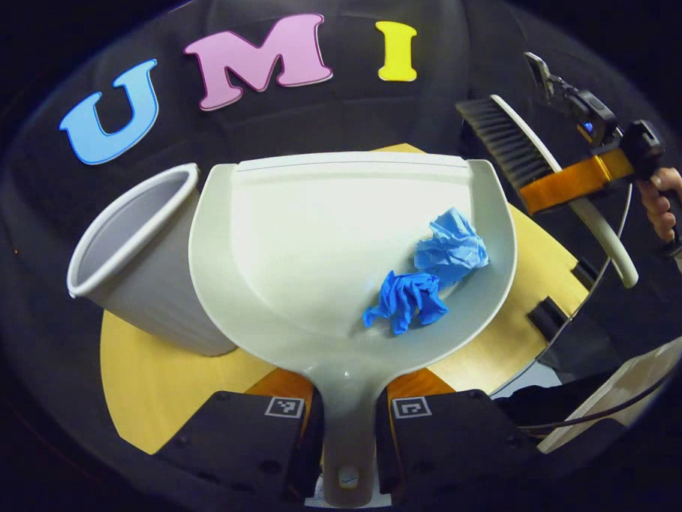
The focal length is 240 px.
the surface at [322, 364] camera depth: 10.8 cm
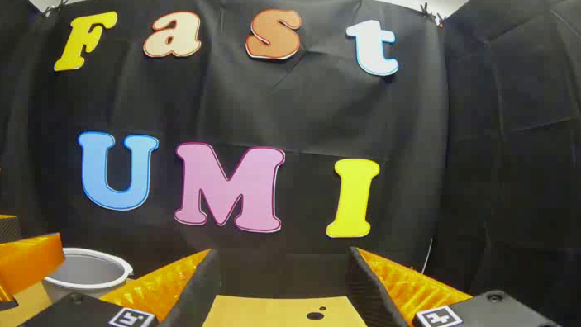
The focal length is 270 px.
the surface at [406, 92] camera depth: 128.7 cm
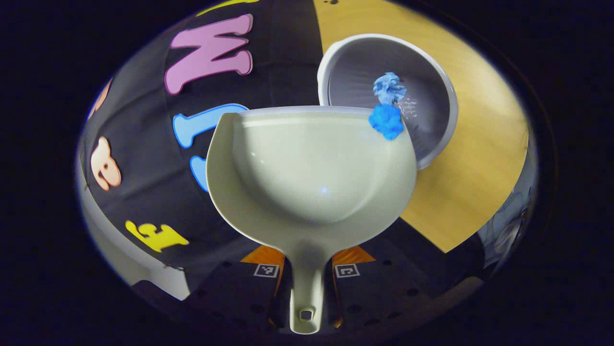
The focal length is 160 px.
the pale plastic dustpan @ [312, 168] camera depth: 15.2 cm
